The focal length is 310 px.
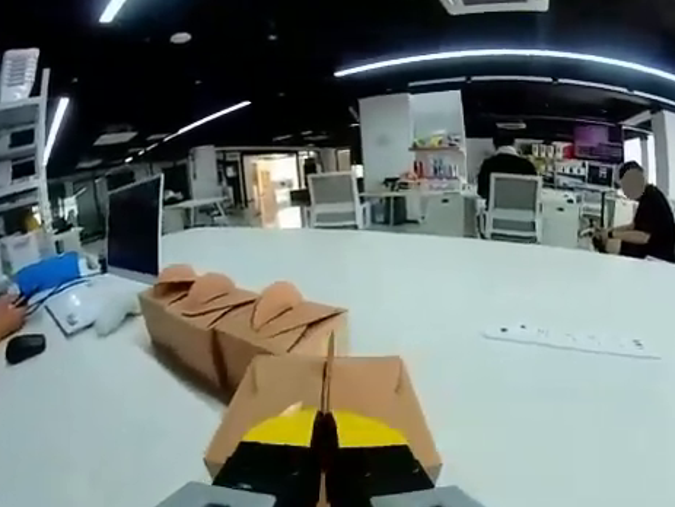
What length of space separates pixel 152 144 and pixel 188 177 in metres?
1.067

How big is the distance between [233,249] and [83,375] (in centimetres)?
70.4

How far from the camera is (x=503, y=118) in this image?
4.678 meters

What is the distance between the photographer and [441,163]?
3.669 meters

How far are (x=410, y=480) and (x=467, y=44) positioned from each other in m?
4.375

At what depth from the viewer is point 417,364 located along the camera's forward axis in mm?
335

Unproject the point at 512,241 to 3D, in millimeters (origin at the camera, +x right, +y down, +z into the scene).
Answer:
(1453, -115, 2250)

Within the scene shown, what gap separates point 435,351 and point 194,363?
0.293 m

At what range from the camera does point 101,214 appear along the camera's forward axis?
178.27 inches

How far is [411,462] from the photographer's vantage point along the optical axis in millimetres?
72

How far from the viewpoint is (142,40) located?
84.84 inches

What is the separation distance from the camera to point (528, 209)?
2177mm

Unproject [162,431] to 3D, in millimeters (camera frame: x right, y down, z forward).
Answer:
(-172, 176, 228)

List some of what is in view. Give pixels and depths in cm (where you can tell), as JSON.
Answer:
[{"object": "brown paper box", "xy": [363, 391]}, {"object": "group", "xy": [235, 329], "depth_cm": 27.0}, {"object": "white table", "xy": [553, 426], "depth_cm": 20.0}, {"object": "white power strip", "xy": [567, 343], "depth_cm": 32.2}]

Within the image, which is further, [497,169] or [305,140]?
[305,140]

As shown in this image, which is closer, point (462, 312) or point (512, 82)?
point (462, 312)

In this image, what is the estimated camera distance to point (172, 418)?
24.9cm
